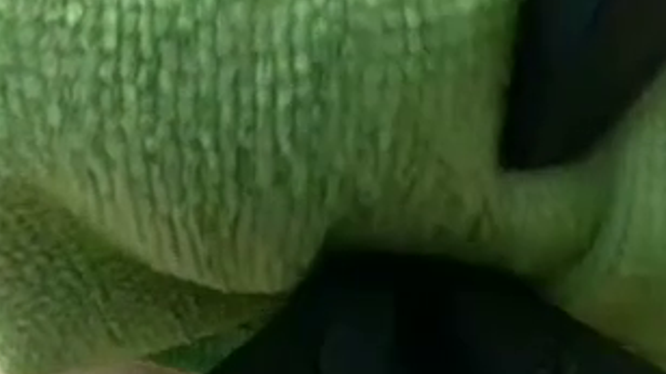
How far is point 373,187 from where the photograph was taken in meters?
0.07

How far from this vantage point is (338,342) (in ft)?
0.22

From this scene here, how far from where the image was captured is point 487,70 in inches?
2.59

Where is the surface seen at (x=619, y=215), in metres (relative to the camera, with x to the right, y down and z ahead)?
(0.030, 0.003, 0.074)

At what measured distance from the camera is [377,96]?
2.59 inches

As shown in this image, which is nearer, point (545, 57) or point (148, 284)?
point (545, 57)

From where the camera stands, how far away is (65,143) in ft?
0.21

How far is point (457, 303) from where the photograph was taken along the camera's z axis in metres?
0.08

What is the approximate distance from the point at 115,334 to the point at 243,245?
2.6cm

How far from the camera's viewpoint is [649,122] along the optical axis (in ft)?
0.23

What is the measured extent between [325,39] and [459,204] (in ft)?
0.08

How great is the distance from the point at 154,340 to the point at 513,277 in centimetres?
4.5

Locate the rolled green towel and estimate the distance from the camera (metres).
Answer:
(284, 135), 0.066 metres

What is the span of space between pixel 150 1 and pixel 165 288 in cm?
3.9

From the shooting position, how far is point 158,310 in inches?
3.47

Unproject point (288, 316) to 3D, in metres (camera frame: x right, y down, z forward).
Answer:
(-0.005, 0.013, 0.072)

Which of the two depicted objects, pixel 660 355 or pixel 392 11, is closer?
pixel 392 11
